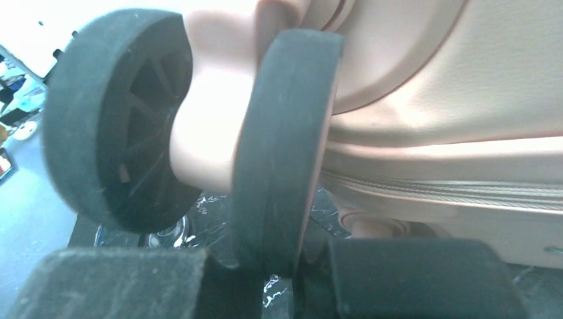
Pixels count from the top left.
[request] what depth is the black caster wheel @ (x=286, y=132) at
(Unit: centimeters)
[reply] Estimated at 6.2 centimeters.
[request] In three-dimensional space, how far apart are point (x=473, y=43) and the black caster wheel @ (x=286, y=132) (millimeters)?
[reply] It's about 68 millimeters.
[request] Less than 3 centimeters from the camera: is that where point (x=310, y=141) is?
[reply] No.
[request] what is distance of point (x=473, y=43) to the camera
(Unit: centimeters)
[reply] Its depth is about 8.6 centimeters.
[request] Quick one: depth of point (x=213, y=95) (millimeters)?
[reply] 78 millimeters from the camera.
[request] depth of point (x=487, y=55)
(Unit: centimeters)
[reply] Maybe 8.6 centimeters.
